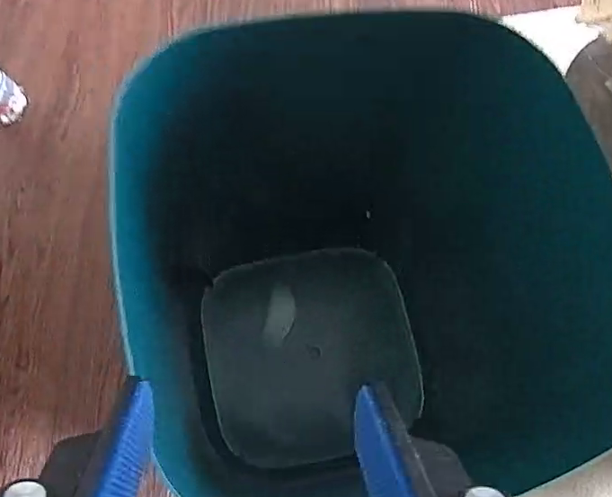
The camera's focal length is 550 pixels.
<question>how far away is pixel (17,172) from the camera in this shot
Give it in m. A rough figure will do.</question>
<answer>0.50 metres</answer>
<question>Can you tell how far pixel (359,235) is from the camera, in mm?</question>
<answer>488 millimetres</answer>
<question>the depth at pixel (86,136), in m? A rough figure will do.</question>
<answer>0.52 metres</answer>
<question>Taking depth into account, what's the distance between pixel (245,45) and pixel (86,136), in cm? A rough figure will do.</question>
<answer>34 centimetres</answer>
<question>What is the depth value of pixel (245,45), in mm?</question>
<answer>247 millimetres</answer>
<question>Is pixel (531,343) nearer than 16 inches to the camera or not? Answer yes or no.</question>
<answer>Yes</answer>
